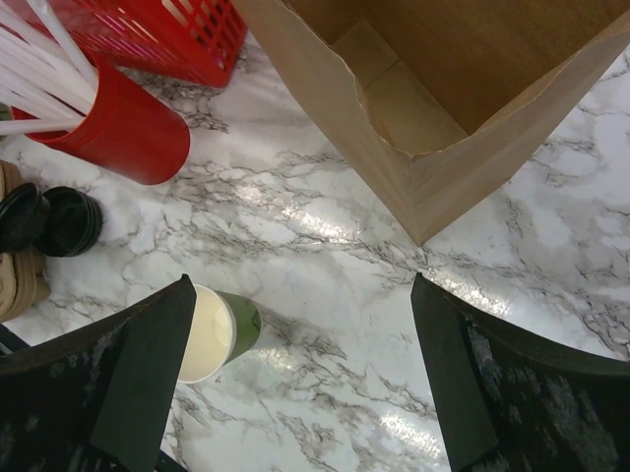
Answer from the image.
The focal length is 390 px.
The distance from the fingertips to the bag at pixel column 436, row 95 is 0.35 meters.
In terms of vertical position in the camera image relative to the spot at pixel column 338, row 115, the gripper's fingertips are further down.
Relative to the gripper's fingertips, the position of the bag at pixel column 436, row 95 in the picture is higher.
